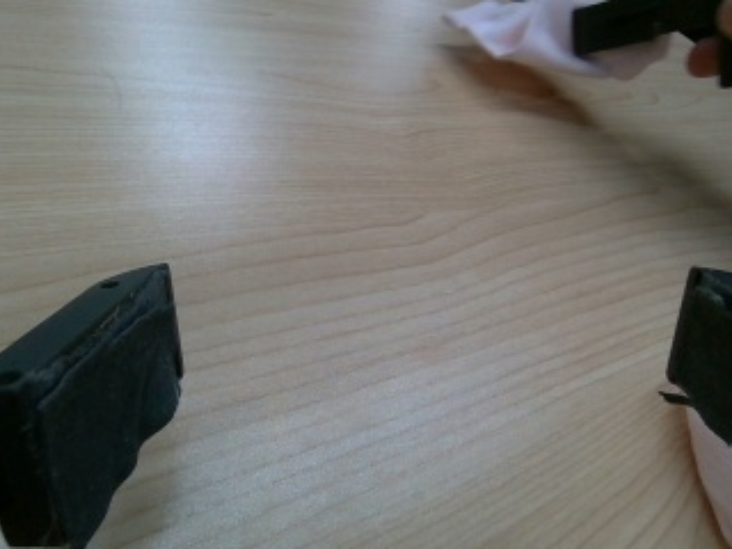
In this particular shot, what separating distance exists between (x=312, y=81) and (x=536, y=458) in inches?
7.13

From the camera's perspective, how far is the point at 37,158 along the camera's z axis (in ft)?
0.487

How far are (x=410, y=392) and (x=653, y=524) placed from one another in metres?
0.073

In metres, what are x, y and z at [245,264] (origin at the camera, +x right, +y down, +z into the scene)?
(-0.035, -0.003, 0.146)

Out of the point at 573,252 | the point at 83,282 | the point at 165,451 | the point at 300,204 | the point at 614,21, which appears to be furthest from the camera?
the point at 614,21

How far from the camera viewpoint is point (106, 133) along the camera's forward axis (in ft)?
0.538

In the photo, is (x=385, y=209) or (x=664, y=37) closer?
(x=385, y=209)

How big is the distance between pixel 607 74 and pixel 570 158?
57mm

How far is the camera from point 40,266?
126mm

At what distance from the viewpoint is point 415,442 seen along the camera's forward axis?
12.5cm

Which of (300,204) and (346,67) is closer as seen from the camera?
(300,204)

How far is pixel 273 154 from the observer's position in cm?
18.4

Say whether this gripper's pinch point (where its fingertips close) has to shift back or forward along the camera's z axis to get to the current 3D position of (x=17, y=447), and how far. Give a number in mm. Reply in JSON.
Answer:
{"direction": "back", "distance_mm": 58}

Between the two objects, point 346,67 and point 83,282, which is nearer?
point 83,282

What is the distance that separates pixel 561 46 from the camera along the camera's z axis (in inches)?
10.38

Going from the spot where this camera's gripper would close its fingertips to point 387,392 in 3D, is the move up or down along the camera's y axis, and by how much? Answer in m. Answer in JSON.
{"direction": "down", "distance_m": 0.029}

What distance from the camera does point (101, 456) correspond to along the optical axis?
2.61 inches

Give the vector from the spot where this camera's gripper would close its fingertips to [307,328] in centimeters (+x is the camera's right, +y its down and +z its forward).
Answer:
(-2.8, 1.3, 2.7)

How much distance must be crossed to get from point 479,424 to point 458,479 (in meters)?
0.018

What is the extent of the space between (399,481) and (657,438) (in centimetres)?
8.8

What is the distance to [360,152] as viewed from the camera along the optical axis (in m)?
0.201

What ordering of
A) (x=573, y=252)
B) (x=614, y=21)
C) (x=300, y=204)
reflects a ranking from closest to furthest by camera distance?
(x=300, y=204)
(x=573, y=252)
(x=614, y=21)

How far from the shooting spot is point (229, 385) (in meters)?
0.120

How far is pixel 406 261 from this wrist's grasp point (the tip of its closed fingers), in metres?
0.056

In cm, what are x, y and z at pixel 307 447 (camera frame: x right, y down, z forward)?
(-1.4, 4.0, 11.6)

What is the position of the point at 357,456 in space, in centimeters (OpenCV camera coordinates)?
(-0.2, 4.3, 11.8)

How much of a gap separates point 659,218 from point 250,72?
20.7cm
